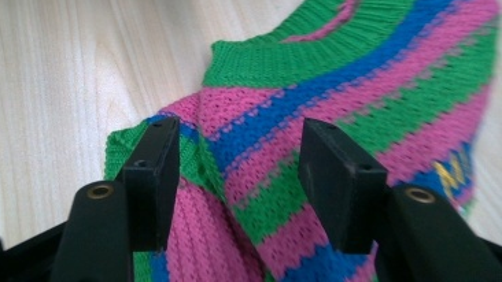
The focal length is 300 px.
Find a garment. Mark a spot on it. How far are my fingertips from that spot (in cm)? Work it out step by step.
Where the fingertips would meet: pixel (234, 135), depth ≈ 11.2 cm
Garment: pixel (373, 63), depth ≈ 13.1 cm
Forward = object depth − fingertip depth = 13.1 − 11.2 = 1.9 cm
Right of the fingertips ≈ 6.3 cm
Down from the fingertips ≈ -3.0 cm
Total distance = √(forward² + right² + down²) = √(1.9² + 6.3² + (-3.0)²) = 7.2 cm
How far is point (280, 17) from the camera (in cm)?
16.7
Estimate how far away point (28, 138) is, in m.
0.155
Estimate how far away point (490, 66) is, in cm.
12.3
